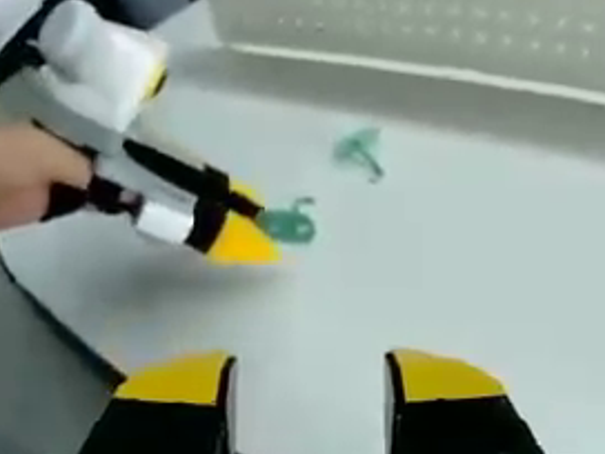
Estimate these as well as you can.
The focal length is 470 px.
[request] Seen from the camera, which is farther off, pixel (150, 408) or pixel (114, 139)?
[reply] When pixel (150, 408) and pixel (114, 139) are compared by camera distance, the farther is pixel (114, 139).
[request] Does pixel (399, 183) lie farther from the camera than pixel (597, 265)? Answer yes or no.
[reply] Yes.
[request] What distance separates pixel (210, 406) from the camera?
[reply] Pixel (210, 406) is at a depth of 8.8 cm.
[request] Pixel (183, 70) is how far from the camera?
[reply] Seen from the camera, pixel (183, 70) lies at a depth of 57.8 cm.
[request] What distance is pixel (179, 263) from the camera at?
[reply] The depth of pixel (179, 263) is 34.8 cm.
